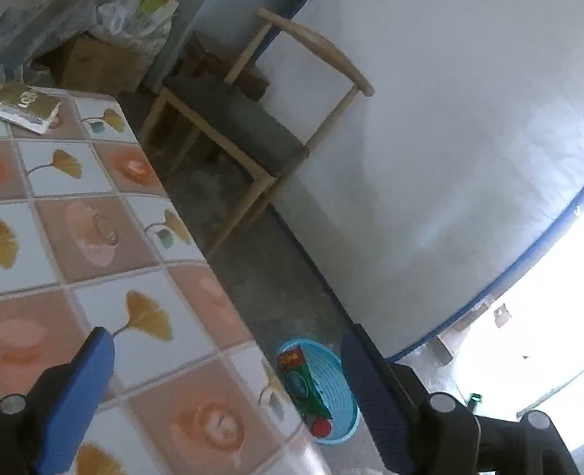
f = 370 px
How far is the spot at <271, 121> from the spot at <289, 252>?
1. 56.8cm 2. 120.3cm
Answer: 1
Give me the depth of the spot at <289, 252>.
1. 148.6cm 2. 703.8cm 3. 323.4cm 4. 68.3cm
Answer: 1
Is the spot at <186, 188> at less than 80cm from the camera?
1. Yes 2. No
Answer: 2
